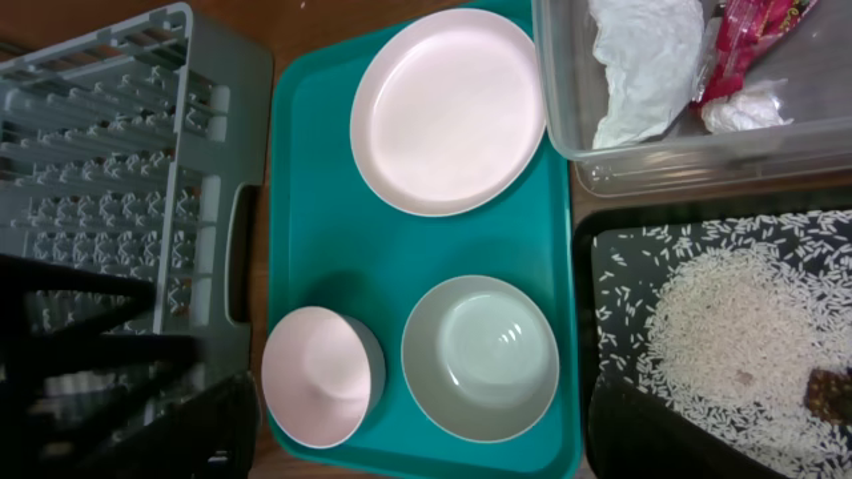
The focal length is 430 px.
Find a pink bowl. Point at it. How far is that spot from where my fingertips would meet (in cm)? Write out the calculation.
Where the fingertips would meet: pixel (421, 396), depth ≈ 9.5 cm
Pink bowl: pixel (324, 359), depth ≈ 41.9 cm
Forward = object depth − fingertip depth = 41.9 − 9.5 = 32.4 cm
Right of the fingertips ≈ -9.5 cm
Down from the fingertips ≈ 8.4 cm
Distance = √(forward² + right² + down²) = √(32.4² + (-9.5)² + 8.4²) = 34.8 cm
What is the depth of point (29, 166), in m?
0.667
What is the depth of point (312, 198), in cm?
45.6
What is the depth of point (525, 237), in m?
0.355
